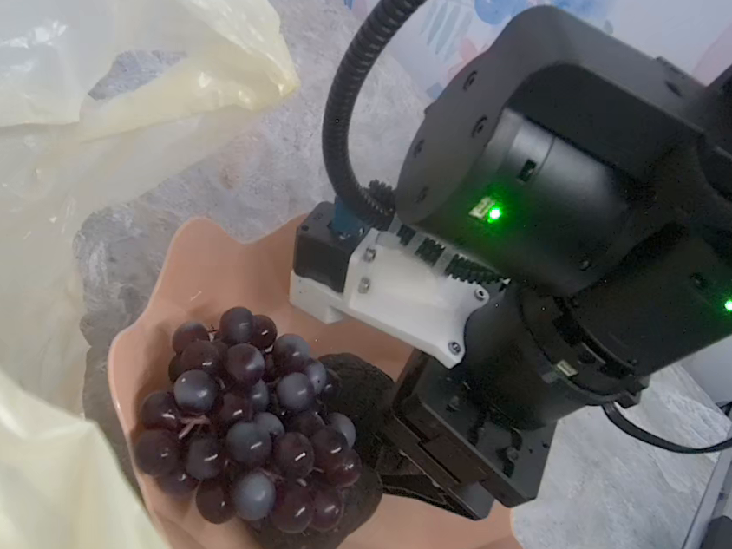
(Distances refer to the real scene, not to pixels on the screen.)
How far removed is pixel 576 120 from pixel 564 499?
0.353m

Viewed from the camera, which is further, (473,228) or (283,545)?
(283,545)

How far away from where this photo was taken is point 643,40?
69.5cm

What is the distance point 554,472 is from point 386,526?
189mm

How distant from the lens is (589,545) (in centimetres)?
44.9

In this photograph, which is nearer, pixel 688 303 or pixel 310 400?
pixel 688 303

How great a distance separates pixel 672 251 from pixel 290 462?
149mm

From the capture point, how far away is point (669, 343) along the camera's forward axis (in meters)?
0.227

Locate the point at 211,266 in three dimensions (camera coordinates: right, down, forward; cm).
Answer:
(-8.8, -0.4, 31.4)

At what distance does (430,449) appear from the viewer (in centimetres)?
27.3

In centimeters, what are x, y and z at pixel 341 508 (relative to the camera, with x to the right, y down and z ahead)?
(-1.3, 9.8, 25.6)

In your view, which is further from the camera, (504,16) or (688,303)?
(504,16)

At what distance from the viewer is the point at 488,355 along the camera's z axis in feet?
0.882

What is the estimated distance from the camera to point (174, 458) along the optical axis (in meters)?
0.232

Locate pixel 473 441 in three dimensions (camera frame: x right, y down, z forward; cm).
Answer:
(4.3, 6.8, 26.3)

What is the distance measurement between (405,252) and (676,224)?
0.357 ft

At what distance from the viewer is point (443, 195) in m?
0.192

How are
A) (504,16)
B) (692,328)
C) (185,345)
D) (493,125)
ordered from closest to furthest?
(493,125), (692,328), (185,345), (504,16)

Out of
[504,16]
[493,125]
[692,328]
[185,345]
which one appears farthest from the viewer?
[504,16]

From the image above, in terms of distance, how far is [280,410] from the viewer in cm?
26.1

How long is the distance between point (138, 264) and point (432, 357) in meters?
0.186

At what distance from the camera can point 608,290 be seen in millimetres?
226
